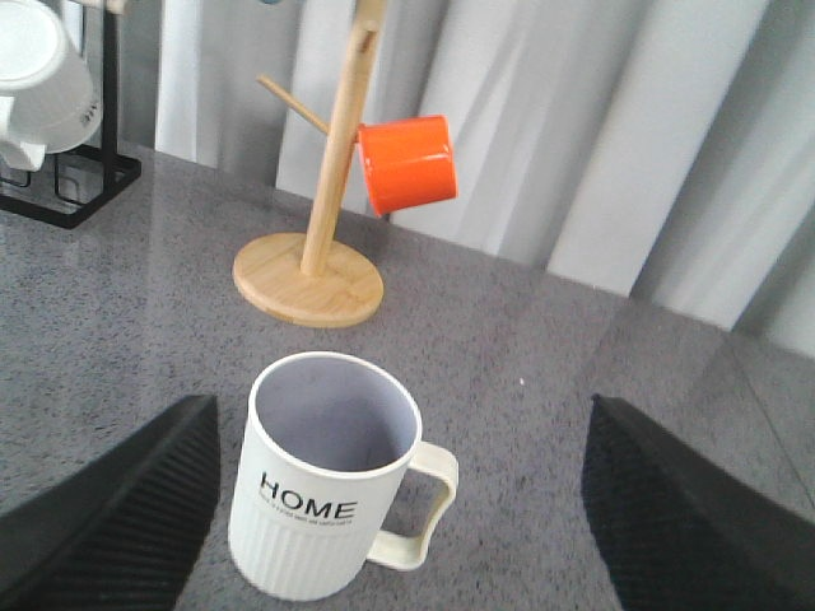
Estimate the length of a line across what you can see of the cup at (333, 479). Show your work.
True span ≈ 10.2 cm
Edge pixels: (239, 464), (452, 498)
Span in pixels = √((452 - 239)² + (498 - 464)²) = 216 px
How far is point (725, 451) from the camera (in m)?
0.51
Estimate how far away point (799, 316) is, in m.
0.69
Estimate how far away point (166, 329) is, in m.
0.45
